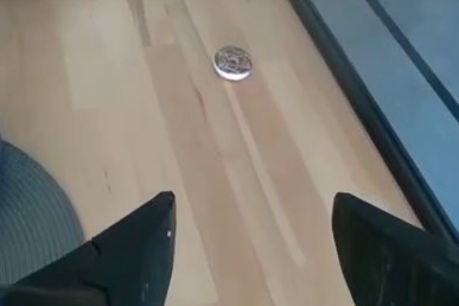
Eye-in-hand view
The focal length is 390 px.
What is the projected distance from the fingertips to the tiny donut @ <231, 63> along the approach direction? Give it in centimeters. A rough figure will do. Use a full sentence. Along the tool axis, the tiny donut @ <231, 63> sits beyond the tool tip by 40 cm.
